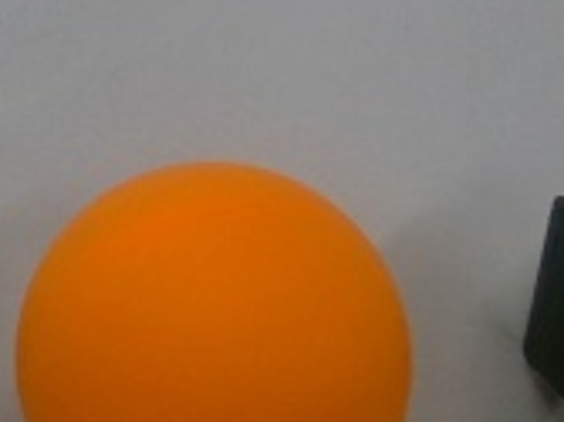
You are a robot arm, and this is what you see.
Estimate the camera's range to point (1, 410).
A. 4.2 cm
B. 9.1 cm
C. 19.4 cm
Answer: B. 9.1 cm
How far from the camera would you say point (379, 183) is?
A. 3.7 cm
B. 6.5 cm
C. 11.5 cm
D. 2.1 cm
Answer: C. 11.5 cm
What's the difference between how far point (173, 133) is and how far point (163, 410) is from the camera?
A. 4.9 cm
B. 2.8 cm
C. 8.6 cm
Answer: A. 4.9 cm
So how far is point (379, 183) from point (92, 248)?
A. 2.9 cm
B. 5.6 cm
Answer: B. 5.6 cm
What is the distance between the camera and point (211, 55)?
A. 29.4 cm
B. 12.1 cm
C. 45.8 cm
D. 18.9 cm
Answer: B. 12.1 cm
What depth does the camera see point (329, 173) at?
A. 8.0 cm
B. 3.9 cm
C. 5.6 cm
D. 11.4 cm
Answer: D. 11.4 cm
